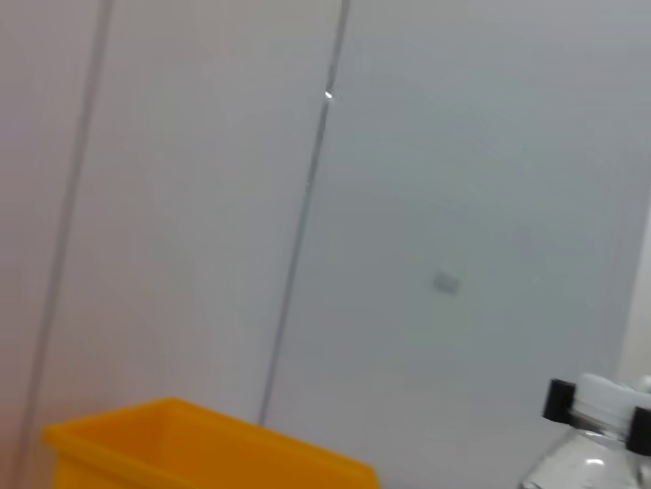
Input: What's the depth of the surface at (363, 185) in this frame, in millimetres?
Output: 795 millimetres
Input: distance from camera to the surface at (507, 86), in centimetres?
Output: 74.7 centimetres
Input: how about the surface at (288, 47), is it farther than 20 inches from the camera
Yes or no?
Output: yes
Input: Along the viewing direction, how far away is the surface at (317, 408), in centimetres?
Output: 79.6 centimetres
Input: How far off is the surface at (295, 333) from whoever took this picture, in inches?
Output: 32.0 inches
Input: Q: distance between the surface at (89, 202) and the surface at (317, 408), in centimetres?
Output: 44.5 centimetres
